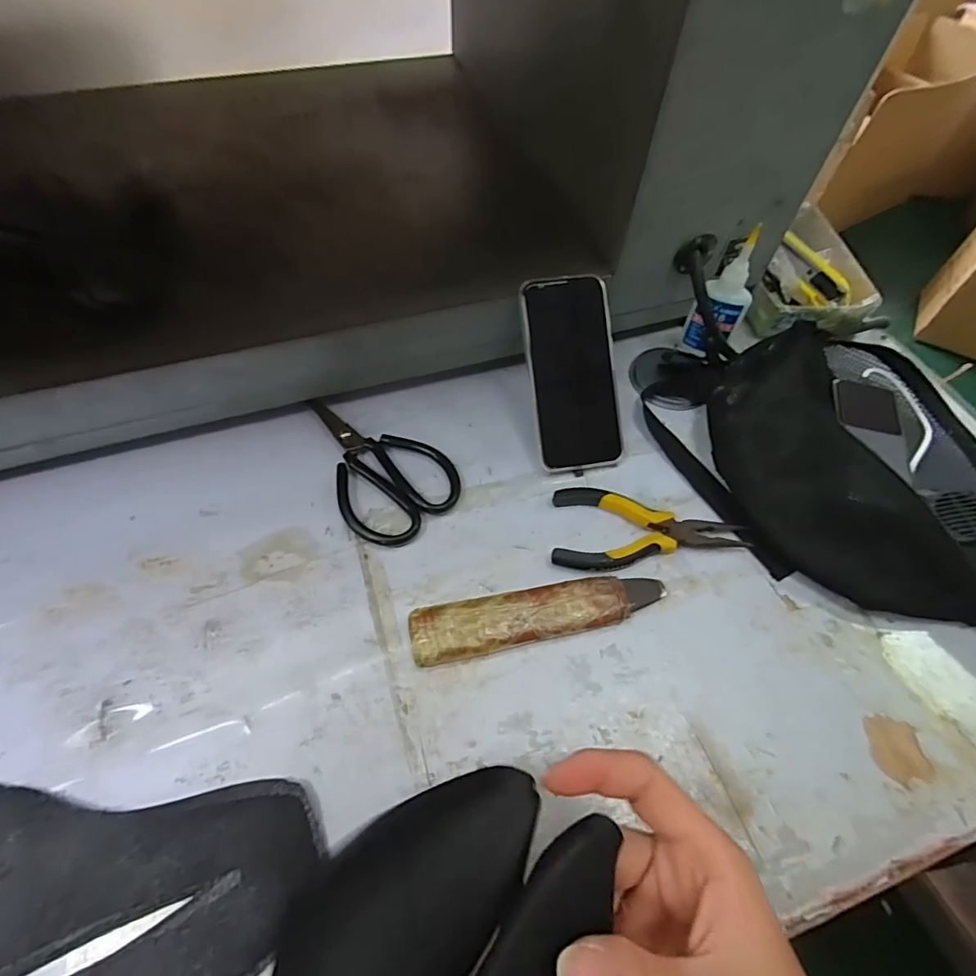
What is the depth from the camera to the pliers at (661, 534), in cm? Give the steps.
Opposite edges: (557, 548), (746, 548)
Physical size across the line of sight ≈ 15.2 cm
Size in pixels = 746 - 557 = 189 px
Focal length ≈ 510 px
Depth = focal length × physical size / size in pixels = 510 × 15.2 / 189 = 41.0 cm
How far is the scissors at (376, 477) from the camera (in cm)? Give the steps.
Opposite edges: (309, 407), (454, 466)
Physical size across the line of sight ≈ 13.6 cm
Size in pixels = √((454 - 309)² + (466 - 407)²) = 157 px
Depth = focal length × physical size / size in pixels = 510 × 13.6 / 157 = 44.2 cm
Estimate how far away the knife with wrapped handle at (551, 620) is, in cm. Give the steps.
Opposite edges: (410, 640), (666, 592)
Physical size across the line of sight ≈ 19.2 cm
Size in pixels = √((666 - 410)² + (640 - 592)²) = 260 px
Depth = focal length × physical size / size in pixels = 510 × 19.2 / 260 = 37.7 cm
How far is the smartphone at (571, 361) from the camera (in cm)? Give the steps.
Opposite edges: (561, 277), (581, 470)
Physical size across the line of sight ≈ 16.8 cm
Size in pixels = √((581 - 561)² + (470 - 277)²) = 194 px
Depth = focal length × physical size / size in pixels = 510 × 16.8 / 194 = 44.2 cm
